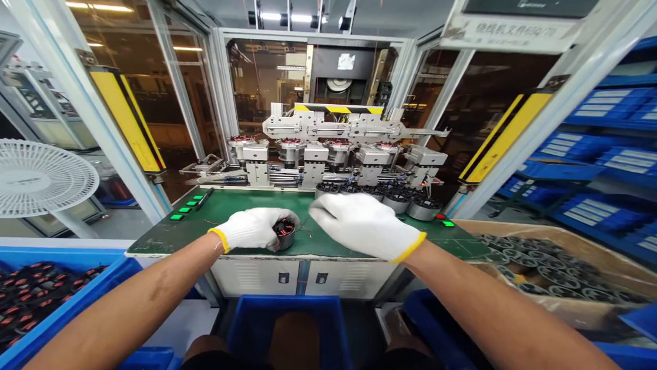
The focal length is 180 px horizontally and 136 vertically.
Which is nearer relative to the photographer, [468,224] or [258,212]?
[258,212]

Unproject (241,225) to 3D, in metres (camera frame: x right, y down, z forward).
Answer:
(-0.128, 0.079, 0.253)

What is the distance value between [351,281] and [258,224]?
786mm

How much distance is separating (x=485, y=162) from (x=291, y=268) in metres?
0.767

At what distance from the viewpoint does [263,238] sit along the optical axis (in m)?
0.259

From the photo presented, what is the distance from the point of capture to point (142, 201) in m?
0.432

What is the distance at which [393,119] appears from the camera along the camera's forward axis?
0.722 metres

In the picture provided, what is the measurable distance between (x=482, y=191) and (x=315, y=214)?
0.537m

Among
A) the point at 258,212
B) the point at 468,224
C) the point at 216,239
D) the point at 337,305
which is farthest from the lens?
the point at 337,305

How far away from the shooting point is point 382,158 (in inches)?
20.02

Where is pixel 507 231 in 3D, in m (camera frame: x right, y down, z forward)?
(0.540, 0.190, 0.650)

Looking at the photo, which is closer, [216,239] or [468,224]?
[216,239]

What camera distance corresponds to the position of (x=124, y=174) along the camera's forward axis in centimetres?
37.6

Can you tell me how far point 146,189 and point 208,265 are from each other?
15.22 inches

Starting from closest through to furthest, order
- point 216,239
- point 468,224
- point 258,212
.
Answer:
1. point 216,239
2. point 258,212
3. point 468,224

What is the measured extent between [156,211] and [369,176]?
619 mm

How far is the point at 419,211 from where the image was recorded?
1.636 feet

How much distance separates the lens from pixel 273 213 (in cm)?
29.8

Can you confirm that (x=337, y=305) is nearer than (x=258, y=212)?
No

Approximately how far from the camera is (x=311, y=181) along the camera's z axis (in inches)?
20.66

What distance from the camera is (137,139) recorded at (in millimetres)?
338

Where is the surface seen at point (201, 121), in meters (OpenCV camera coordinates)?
(-1.999, -1.317, 2.657)

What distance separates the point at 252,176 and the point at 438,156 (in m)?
0.497
